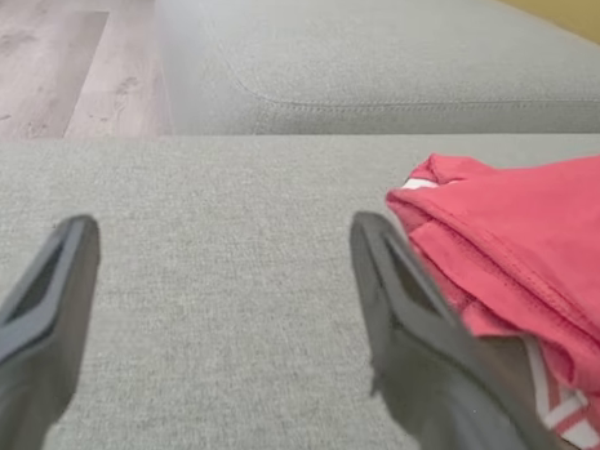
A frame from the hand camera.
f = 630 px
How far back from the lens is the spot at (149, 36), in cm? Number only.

195.4

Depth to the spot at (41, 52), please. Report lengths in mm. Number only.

1722

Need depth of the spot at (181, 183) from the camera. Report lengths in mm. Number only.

358

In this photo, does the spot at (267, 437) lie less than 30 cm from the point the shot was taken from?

yes

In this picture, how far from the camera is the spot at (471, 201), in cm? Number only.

29.5

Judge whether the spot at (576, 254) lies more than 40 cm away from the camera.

no

